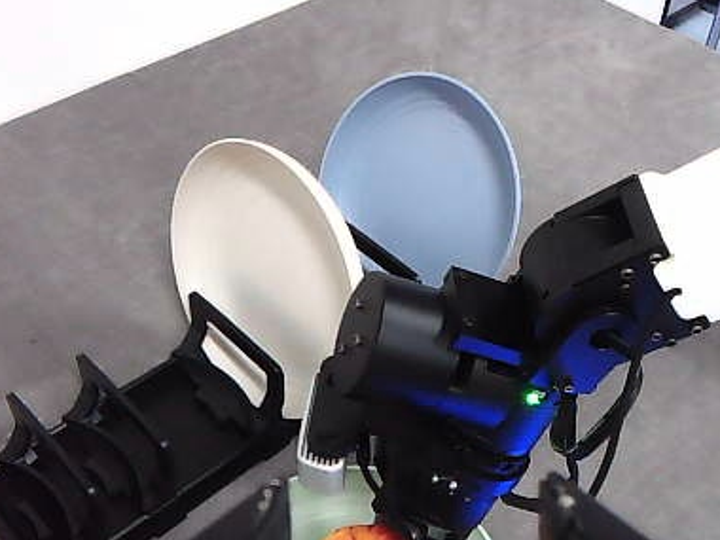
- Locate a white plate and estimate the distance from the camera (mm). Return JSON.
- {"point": [262, 254], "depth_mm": 628}
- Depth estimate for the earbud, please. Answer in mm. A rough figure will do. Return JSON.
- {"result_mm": null}
